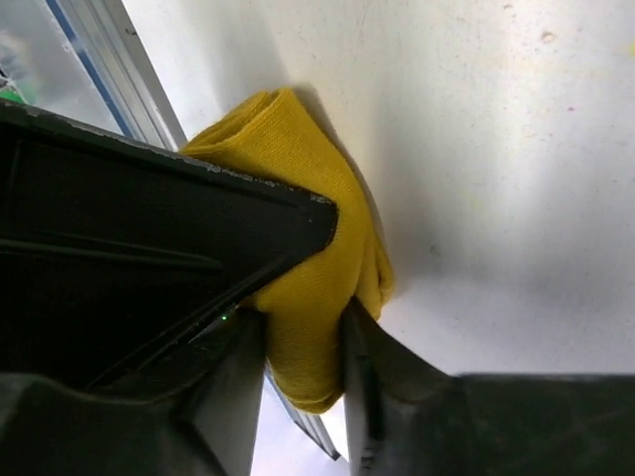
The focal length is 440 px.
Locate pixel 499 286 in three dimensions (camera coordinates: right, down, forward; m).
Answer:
(0.043, 0.011, 0.101)

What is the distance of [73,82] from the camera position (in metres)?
0.286

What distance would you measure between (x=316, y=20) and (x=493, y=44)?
0.135 feet

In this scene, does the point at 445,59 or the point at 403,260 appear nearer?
the point at 445,59

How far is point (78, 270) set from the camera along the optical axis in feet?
0.277

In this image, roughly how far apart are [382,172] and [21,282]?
80 millimetres

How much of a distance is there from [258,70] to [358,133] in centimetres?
3.7

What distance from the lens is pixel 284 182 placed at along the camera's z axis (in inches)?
4.39

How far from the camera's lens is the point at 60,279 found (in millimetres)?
83

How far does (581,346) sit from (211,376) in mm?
78

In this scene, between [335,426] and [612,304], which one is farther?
[335,426]

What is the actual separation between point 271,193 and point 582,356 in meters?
0.080

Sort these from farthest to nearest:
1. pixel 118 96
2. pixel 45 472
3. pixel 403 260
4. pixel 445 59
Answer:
pixel 118 96
pixel 403 260
pixel 445 59
pixel 45 472

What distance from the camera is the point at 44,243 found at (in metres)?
0.078

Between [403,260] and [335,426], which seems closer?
[403,260]

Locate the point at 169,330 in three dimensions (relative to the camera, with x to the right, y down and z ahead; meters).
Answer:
(-0.035, 0.022, 0.101)

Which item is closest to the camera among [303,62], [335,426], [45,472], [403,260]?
[45,472]

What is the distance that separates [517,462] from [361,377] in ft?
0.158

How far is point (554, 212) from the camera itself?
78 millimetres

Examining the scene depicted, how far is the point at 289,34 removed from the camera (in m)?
0.103

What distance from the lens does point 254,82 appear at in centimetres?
12.7

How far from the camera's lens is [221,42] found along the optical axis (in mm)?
128

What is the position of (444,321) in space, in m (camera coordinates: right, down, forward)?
(0.038, 0.025, 0.130)
